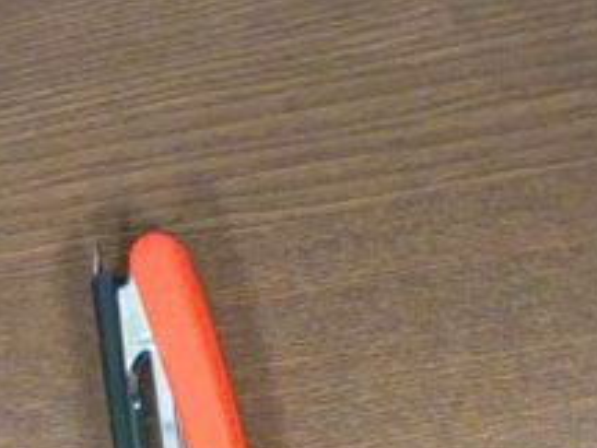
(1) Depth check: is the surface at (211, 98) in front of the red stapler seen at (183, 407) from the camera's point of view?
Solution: No.
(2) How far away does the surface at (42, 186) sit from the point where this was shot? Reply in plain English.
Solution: Maybe 30.4 cm.
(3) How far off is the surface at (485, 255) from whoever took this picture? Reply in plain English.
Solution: Somewhere near 28.7 cm.
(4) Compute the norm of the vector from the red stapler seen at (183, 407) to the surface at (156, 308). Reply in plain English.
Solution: Close to 3.1 cm.
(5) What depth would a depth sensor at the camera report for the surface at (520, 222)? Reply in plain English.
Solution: Roughly 28.8 cm from the viewpoint.
